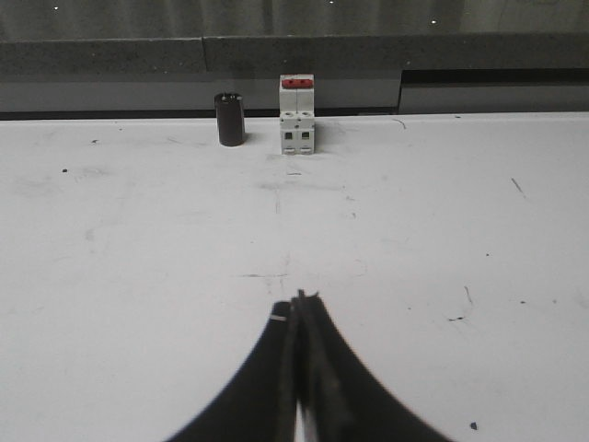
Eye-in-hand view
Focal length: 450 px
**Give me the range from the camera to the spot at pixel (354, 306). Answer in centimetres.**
31.3 centimetres.

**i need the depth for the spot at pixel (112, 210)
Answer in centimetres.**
41.0 centimetres.

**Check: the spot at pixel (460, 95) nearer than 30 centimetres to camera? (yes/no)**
No.

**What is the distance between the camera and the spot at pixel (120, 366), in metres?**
0.278 metres.

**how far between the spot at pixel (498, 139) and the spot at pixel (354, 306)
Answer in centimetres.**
30.1 centimetres.

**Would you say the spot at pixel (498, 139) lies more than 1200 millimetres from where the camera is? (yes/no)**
No.

